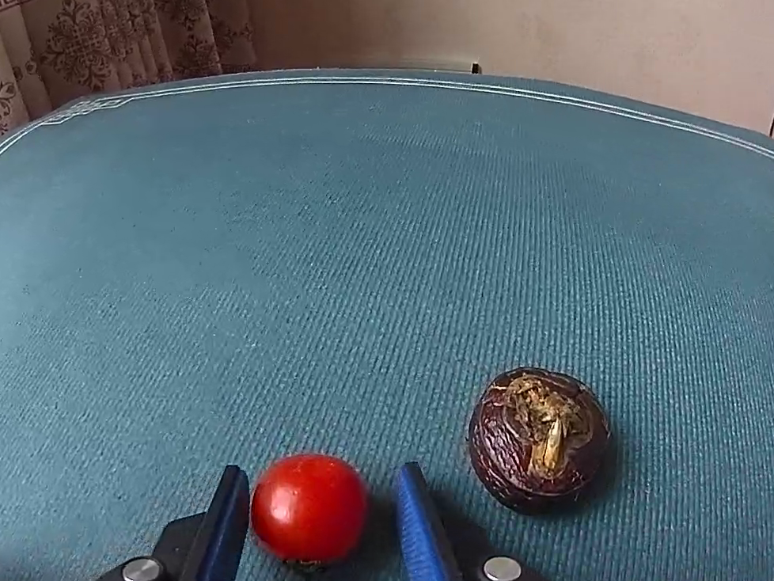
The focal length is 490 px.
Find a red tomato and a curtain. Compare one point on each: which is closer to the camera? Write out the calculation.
Red tomato: pixel (309, 506), depth ≈ 10.7 cm
Curtain: pixel (73, 6), depth ≈ 46.5 cm
Depths: 10.7 < 46.5
Answer: red tomato
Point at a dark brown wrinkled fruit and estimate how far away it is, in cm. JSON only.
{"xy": [538, 439], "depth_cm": 10.9}
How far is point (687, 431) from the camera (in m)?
0.124
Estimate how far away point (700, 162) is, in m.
0.226
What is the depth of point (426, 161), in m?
0.237
